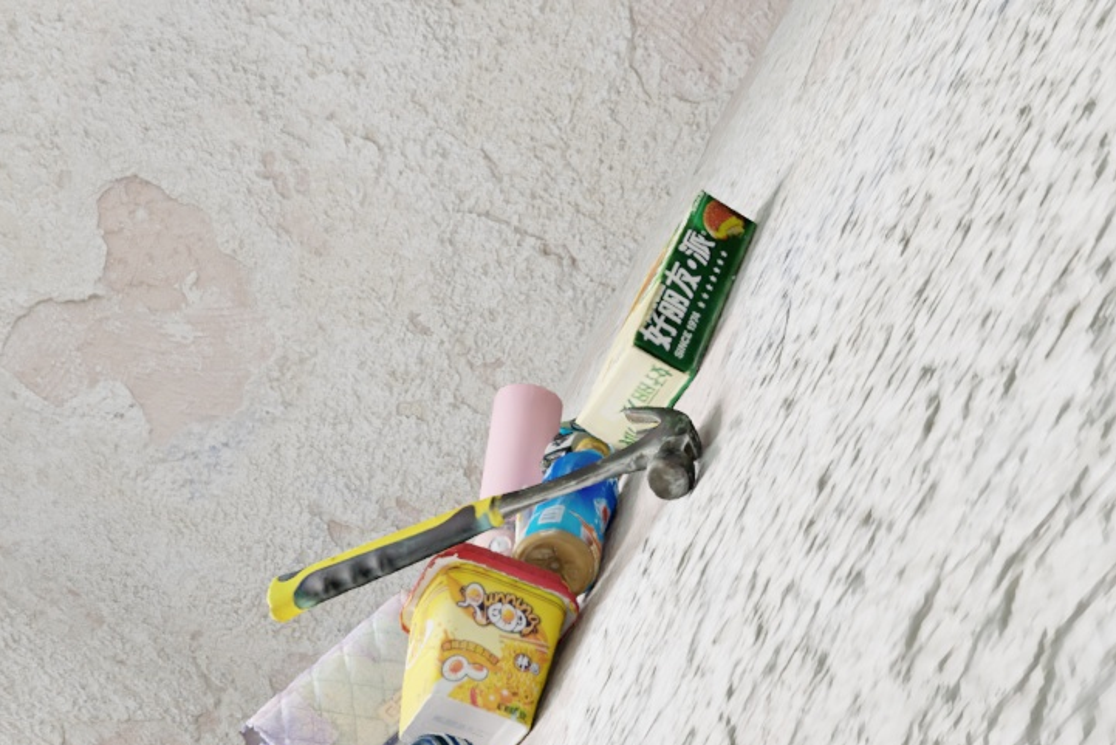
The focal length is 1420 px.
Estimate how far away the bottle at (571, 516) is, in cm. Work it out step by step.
Edge pixels: (599, 439), (543, 569)
Physical size ≈ 11.2 cm
Size in the image = √((599 - 543)² + (569 - 439)²) = 142 px
Depth = focal length · physical size / size in the image = 1420 · 11.2 / 142 = 112.0 cm
